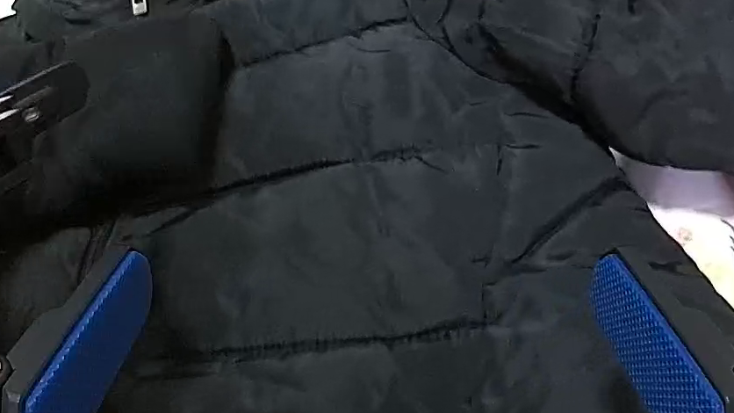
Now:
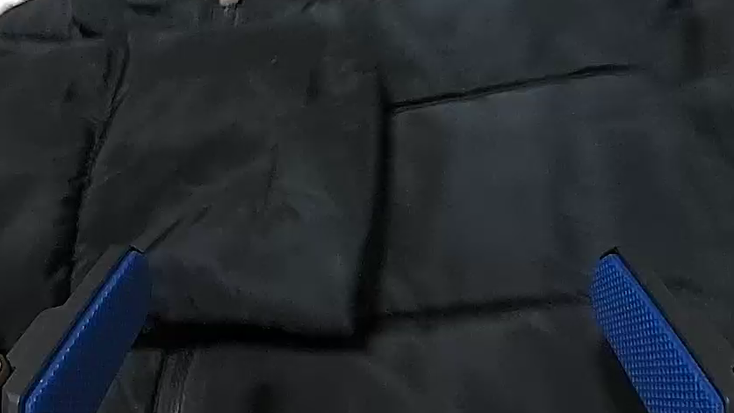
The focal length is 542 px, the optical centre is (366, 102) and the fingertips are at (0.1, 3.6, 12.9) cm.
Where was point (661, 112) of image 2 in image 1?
[420, 43]
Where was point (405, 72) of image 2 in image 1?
[251, 42]
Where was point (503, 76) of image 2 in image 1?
[316, 36]
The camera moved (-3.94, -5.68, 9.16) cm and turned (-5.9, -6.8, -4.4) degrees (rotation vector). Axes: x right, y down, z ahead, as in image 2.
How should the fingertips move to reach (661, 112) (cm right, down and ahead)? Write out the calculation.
Same point in image 1: (420, 43)
Lens distortion: too large to triangulate
Estimated depth ≈ 16.7 cm
Right of the camera ≈ 10.2 cm
Down from the camera ≈ 0.3 cm
Offset = (right, down, depth) - fingertips = (10.2, 0.3, 16.7) - (0.1, 3.6, 12.9) = (10.1, -3.3, 3.8) cm
Is that point where the fingertips would close? no
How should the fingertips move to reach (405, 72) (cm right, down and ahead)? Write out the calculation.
Same point in image 1: (251, 42)
Lens distortion: small
Corrected for the turn = (251, 42) rotated by (5.9, 6.8, 4.4) degrees = (323, -20)
Parallax in y = -20 - 72 = -92 px
Pixels from centre = -20 - 102 = -122 px
Depth = (focal length × move down - pixels from centre × move ahead) / parallax = (542 × (-5.68) - (-122) × 9.16) / (-92) = (-3078.56 - (-1117.52)) / (-92) = -1961.04 / (-92) = 21.3 cm
Right of the camera = (x - centre x) × depth / focal length = (405 - 366) × 21.3 / 542 = 1.5 cm
Down from the camera = (y - centre y) × depth / focal length = (72 - 102) × 21.3 / 542 = -1.2 cm
Offset = (right, down, depth) - fingertips = (1.5, -1.2, 21.3) - (0.1, 3.6, 12.9) = (1.4, -4.8, 8.4) cm
Is that point where the fingertips would close? no
